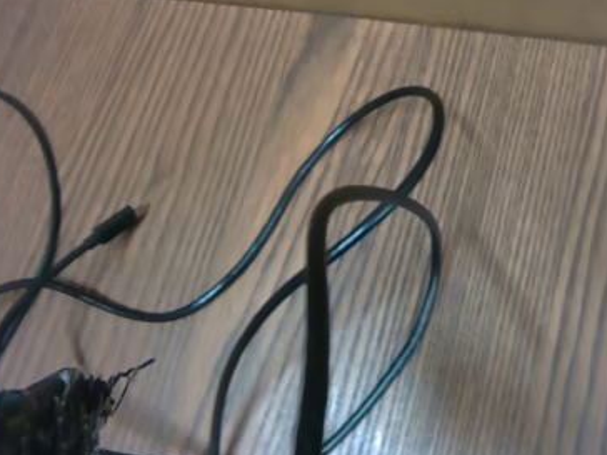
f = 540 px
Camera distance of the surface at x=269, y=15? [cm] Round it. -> 33 cm.
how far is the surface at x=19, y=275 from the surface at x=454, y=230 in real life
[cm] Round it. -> 25 cm.
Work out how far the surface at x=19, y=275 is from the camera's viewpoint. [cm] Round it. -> 34 cm.
